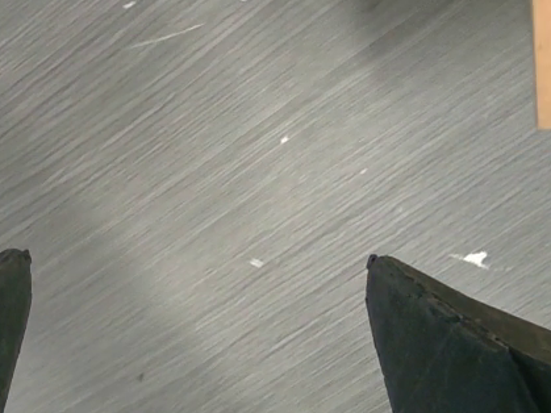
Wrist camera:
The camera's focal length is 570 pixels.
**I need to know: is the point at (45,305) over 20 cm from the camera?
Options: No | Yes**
Yes

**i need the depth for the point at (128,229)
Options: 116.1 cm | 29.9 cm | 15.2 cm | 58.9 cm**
29.9 cm

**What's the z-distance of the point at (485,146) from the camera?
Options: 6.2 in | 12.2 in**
12.2 in

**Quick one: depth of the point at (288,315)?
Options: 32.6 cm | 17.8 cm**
32.6 cm

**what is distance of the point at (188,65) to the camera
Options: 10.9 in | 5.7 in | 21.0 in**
10.9 in

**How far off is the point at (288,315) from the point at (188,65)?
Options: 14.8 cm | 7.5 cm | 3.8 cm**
14.8 cm

